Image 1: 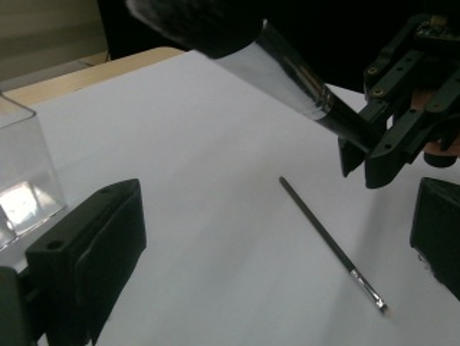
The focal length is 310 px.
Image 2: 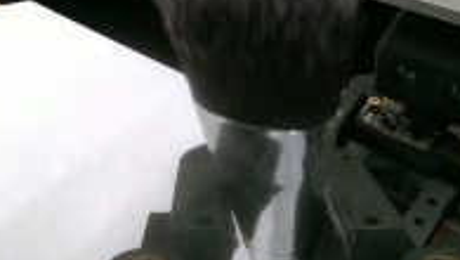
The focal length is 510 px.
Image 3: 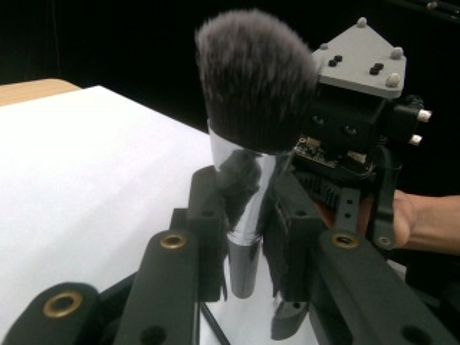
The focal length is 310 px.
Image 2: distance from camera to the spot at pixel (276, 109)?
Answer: ~2.6 inches.
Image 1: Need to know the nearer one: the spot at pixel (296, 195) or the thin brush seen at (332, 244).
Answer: The thin brush seen at (332, 244).
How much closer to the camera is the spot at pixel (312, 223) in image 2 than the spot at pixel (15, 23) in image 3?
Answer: 39.2 inches.
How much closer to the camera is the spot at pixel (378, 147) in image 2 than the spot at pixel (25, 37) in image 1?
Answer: 46.1 inches.
